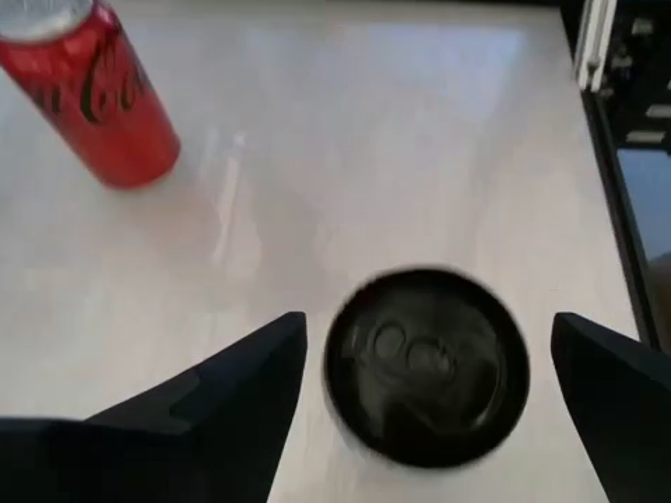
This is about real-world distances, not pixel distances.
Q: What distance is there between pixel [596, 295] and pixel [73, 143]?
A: 34.8 centimetres.
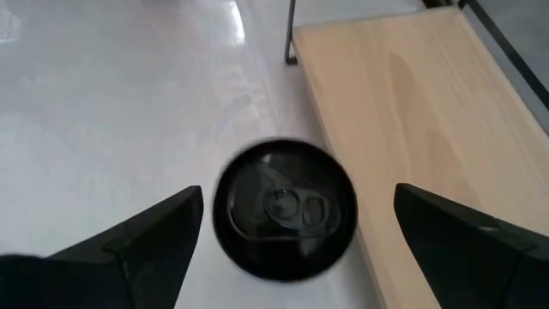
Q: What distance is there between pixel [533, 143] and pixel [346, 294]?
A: 17.9 centimetres.
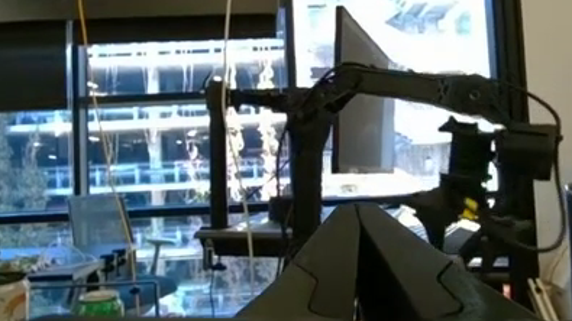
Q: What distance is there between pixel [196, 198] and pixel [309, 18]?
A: 160.9 centimetres.
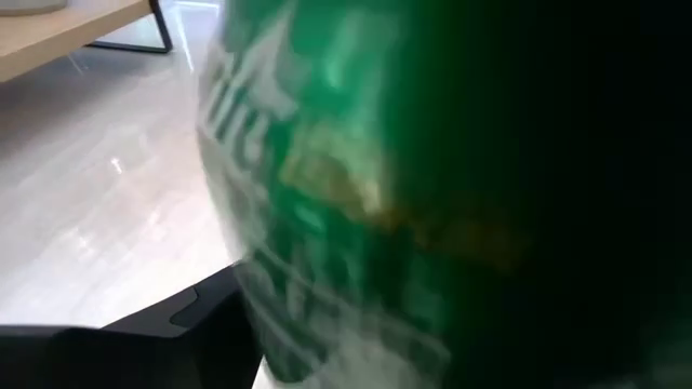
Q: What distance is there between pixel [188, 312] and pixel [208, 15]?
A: 43.8 centimetres.
